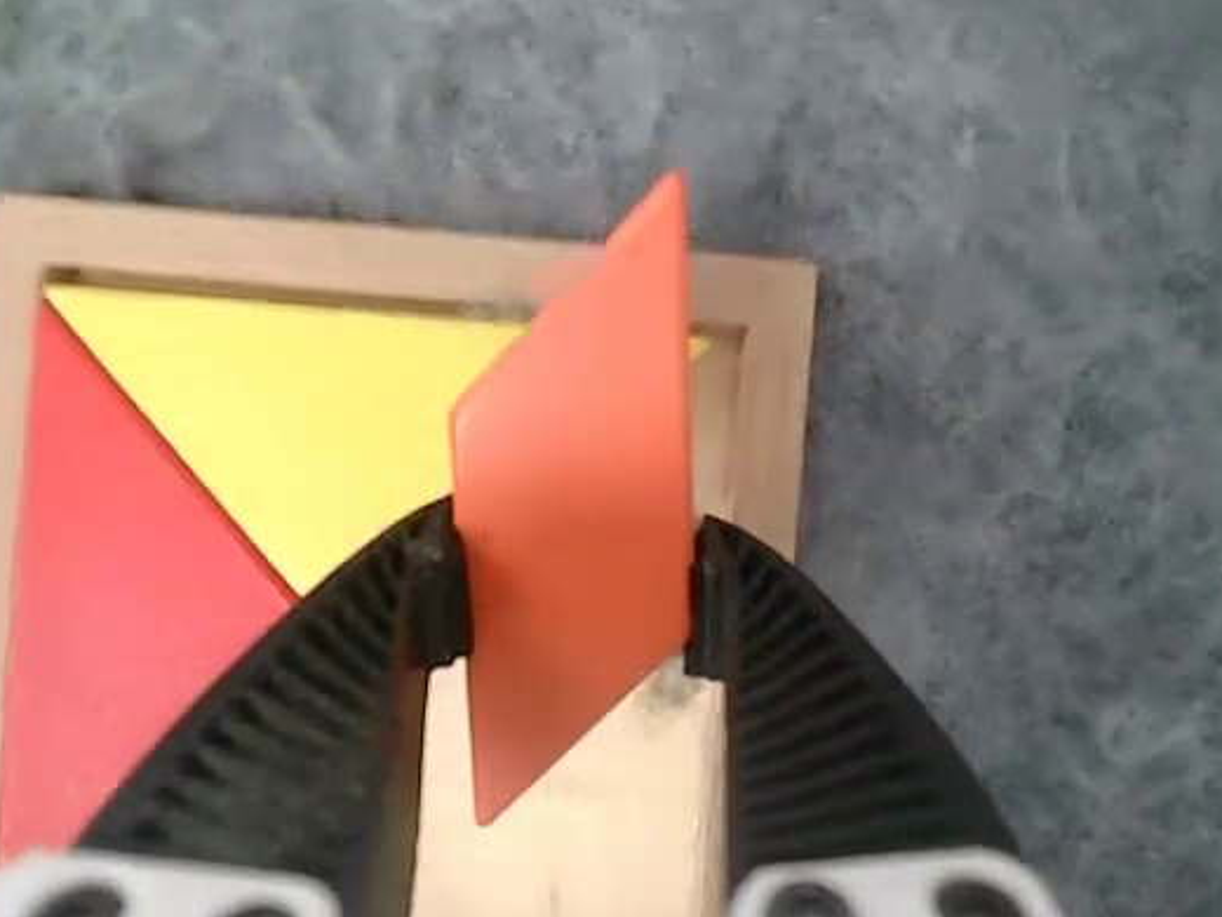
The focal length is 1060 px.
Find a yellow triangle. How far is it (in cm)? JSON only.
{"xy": [304, 400], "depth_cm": 15.7}
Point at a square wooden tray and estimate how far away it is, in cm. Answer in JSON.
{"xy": [398, 241], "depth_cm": 16.1}
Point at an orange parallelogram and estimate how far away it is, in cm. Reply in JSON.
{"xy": [586, 447], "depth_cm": 11.8}
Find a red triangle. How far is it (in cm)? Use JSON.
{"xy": [116, 588], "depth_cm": 15.7}
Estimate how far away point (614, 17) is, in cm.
16.4
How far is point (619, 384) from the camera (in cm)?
11.5
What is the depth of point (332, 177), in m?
0.164
